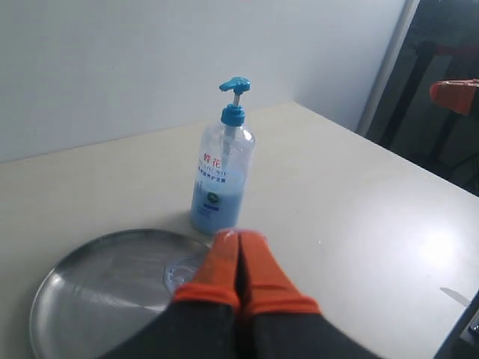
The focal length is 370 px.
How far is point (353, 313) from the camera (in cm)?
51.9
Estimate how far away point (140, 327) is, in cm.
45.4
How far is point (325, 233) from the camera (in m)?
0.658
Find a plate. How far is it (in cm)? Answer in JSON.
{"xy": [105, 287], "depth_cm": 49.3}
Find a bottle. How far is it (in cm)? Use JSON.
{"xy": [223, 172], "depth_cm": 54.9}
